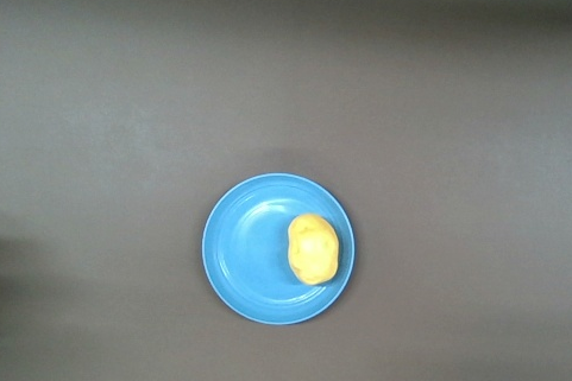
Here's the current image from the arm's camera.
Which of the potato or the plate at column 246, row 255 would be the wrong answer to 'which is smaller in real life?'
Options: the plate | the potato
the plate
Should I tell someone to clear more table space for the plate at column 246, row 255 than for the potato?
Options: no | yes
yes
